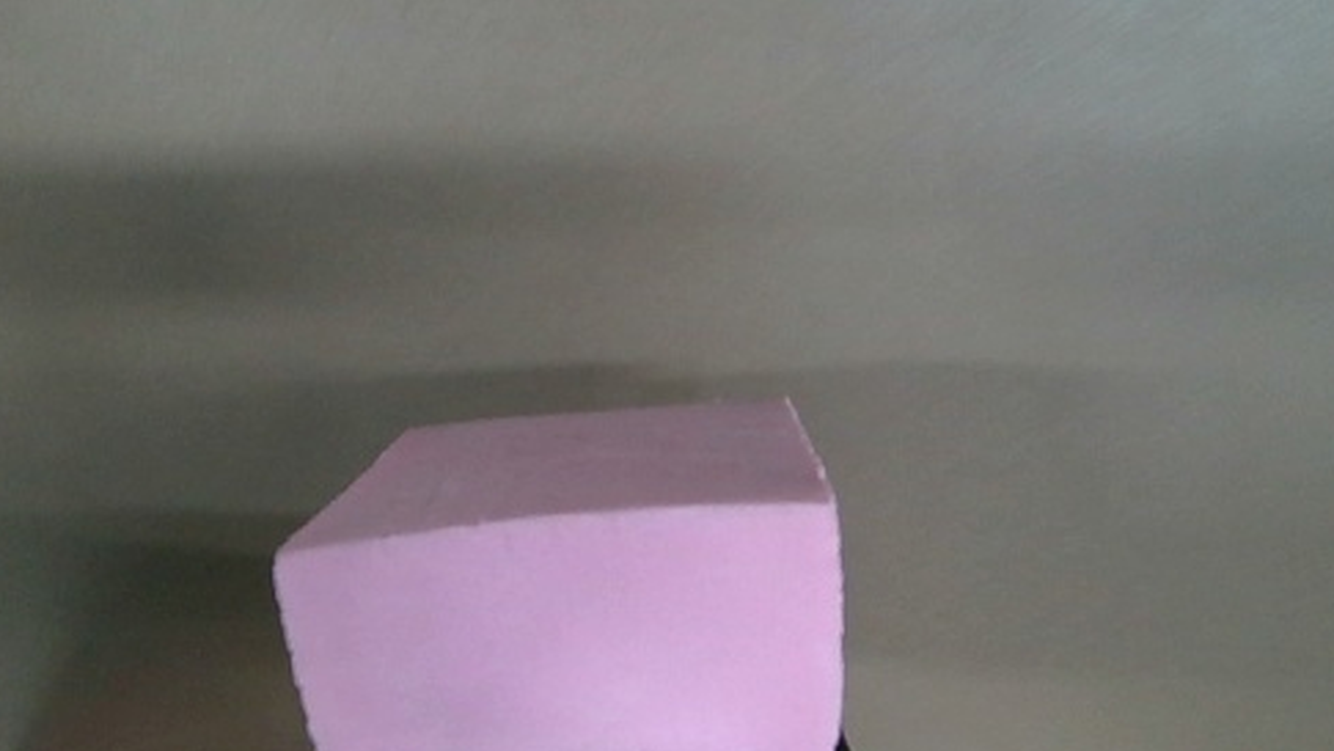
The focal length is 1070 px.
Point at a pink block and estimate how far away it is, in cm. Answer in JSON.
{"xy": [562, 625], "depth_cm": 11.9}
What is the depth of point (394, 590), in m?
0.119
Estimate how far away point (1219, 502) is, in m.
0.228
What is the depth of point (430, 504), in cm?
12.9
